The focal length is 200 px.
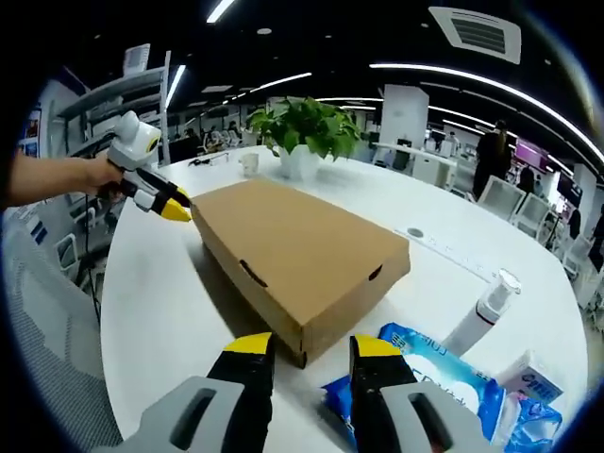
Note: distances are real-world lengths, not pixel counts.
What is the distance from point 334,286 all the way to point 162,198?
26.2 cm

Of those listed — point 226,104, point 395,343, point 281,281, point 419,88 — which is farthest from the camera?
point 226,104

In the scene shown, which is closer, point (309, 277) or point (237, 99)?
point (309, 277)

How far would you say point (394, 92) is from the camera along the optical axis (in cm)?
399.6

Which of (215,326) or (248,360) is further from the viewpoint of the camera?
(215,326)

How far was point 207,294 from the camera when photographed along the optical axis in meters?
0.236

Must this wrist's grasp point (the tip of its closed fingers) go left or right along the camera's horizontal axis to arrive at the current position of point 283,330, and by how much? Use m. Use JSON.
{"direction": "left", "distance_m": 0.030}

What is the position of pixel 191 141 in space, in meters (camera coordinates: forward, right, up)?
(2.128, -1.655, 1.400)

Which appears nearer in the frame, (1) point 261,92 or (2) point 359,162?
(2) point 359,162

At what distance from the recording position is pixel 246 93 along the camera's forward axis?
489.1 cm

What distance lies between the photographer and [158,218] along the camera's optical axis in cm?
41.6

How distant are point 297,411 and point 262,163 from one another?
0.986m

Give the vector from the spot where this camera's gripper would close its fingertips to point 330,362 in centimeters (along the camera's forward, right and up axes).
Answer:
(4.7, 0.8, -6.5)

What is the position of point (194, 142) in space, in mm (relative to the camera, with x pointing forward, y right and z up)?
(2189, -1623, 1392)

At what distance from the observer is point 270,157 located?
3.587ft

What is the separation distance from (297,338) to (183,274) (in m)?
0.241

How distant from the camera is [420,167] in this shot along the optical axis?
2544mm

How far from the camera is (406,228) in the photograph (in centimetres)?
41.5

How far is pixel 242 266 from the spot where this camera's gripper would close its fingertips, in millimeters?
78

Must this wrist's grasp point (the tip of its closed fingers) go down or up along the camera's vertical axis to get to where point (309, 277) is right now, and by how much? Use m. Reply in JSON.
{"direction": "up", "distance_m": 0.030}

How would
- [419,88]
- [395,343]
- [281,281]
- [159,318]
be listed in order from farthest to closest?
1. [419,88]
2. [159,318]
3. [395,343]
4. [281,281]

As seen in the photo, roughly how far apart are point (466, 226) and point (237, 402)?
0.640 m

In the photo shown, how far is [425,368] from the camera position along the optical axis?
132 mm

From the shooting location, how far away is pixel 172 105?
383.3 cm

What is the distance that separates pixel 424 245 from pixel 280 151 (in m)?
0.545

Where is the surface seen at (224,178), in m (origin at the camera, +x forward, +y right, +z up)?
(0.695, -0.337, 0.247)

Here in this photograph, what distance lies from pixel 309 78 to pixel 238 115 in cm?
252.1
